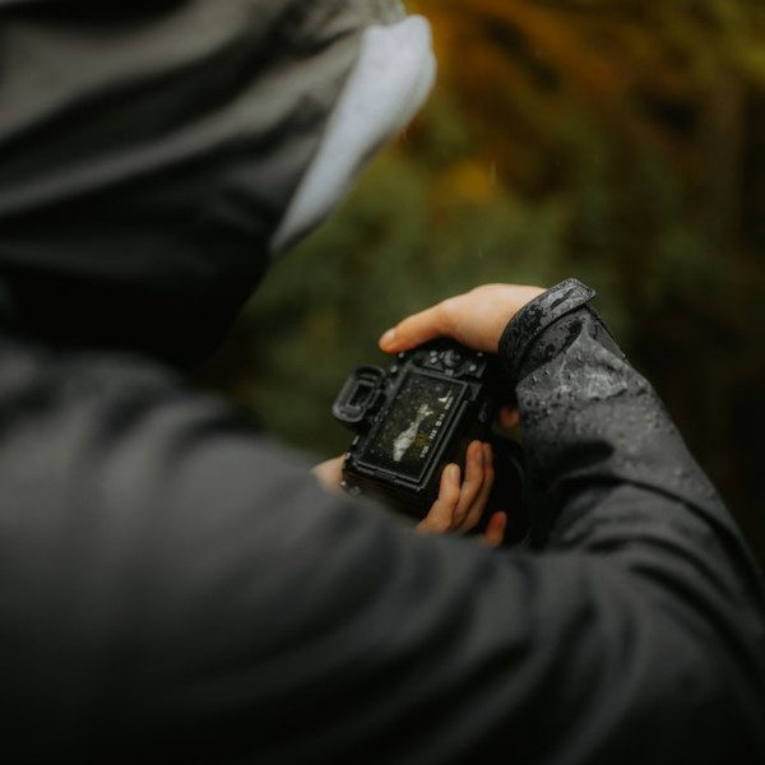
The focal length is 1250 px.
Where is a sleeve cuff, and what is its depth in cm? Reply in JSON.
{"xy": [539, 320], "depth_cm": 84.2}
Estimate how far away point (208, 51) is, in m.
0.64
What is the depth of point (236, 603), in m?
0.59
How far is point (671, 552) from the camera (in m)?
0.67
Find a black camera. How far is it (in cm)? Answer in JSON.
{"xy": [425, 425], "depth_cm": 93.1}
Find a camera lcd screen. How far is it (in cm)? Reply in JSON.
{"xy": [413, 425], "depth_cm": 93.5}
